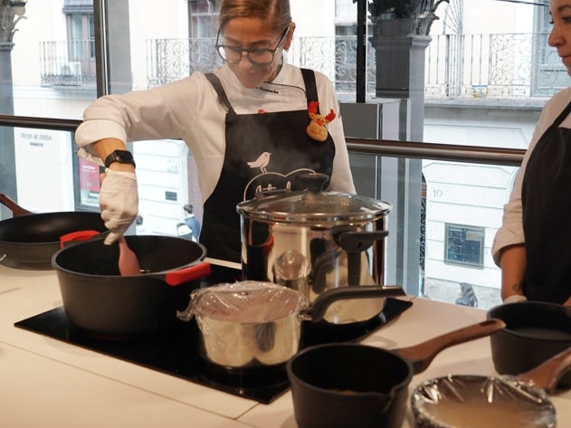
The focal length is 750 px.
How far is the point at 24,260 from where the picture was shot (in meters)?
1.64

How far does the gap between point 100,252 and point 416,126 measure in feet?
7.21

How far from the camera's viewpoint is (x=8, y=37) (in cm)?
462

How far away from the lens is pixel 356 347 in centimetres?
99

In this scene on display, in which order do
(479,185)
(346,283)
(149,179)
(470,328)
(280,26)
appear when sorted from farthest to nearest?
(149,179)
(479,185)
(280,26)
(346,283)
(470,328)

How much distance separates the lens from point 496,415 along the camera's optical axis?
0.89 meters

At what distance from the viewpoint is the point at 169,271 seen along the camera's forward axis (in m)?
1.21

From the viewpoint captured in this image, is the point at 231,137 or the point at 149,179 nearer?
the point at 231,137

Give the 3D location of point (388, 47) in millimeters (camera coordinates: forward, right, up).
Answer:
(3267, 444, 722)

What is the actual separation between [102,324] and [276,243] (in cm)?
31

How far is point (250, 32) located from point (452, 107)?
1.60 metres

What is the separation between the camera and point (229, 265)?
5.38 ft

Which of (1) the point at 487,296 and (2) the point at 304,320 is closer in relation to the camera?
(2) the point at 304,320

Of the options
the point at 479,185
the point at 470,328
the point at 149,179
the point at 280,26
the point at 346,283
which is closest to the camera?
the point at 470,328

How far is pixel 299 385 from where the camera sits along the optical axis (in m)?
0.92

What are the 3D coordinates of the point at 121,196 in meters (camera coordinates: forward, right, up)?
(1.47, -0.32, 0.03)

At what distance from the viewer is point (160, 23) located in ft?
13.0

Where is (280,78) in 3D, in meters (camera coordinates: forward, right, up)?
(1.99, -0.02, 0.36)

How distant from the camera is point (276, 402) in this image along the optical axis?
1053 mm

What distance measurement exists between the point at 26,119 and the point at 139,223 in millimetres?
928

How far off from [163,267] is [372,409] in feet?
2.07

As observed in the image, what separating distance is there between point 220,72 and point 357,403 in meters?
1.29
